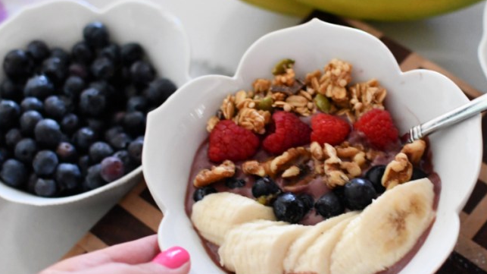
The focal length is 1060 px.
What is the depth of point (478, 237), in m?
0.502
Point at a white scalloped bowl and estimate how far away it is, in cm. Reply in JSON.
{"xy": [310, 57], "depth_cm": 50.2}
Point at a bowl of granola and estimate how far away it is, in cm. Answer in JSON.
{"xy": [311, 174], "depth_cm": 47.2}
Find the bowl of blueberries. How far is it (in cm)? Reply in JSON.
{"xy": [66, 99], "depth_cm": 55.0}
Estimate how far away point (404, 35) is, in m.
0.588
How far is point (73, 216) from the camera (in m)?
0.544
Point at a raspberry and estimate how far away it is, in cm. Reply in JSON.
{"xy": [231, 142], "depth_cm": 47.5}
